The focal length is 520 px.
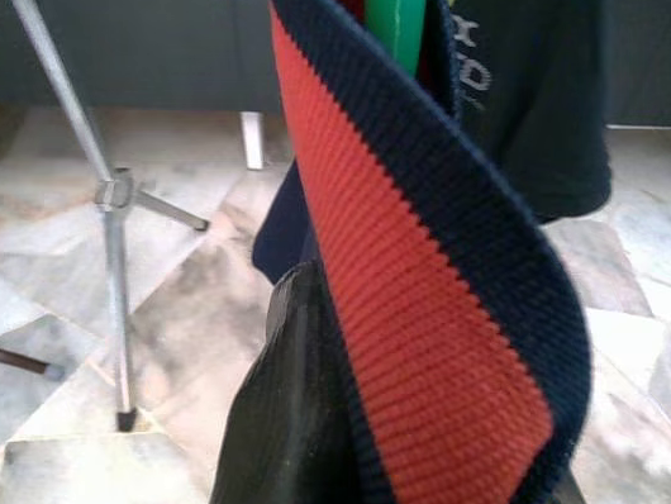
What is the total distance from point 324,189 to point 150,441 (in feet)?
2.65

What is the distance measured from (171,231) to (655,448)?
3.051 feet

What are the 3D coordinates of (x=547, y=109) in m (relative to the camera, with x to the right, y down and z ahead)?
(0.157, -0.105, 0.377)

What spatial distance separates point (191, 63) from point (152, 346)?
0.49 meters

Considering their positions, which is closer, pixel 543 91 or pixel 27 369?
pixel 543 91

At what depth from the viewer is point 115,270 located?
711 millimetres

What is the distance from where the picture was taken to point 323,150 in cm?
6.1

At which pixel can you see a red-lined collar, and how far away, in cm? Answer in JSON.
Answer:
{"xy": [415, 303], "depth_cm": 5.6}

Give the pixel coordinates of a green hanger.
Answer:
(398, 5)

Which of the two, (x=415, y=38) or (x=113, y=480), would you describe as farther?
(x=113, y=480)

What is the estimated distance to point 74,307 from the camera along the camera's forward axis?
0.91 m

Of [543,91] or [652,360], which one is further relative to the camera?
[652,360]

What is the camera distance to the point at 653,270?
3.291 ft

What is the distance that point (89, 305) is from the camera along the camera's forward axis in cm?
91.2

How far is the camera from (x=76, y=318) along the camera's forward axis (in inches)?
35.19

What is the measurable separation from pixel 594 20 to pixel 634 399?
71.0 cm

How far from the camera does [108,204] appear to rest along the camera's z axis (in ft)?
2.25

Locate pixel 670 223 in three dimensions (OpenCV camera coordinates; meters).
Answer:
(0.716, -0.061, 1.086)

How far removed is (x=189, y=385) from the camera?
82.0 centimetres
